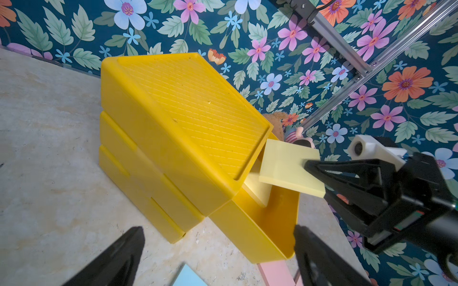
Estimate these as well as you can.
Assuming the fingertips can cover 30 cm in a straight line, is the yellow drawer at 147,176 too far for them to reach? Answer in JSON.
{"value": false}
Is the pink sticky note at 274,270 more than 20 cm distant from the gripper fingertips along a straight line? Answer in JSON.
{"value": true}
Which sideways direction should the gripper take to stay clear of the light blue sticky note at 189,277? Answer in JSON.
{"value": "right"}
